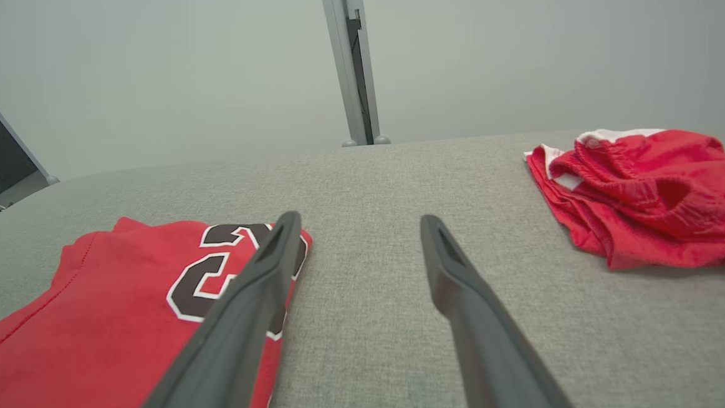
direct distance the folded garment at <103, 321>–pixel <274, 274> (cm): 16.7
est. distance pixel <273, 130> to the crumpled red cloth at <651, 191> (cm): 70.0
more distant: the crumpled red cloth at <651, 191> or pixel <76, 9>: pixel <76, 9>
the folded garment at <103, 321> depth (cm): 17.4
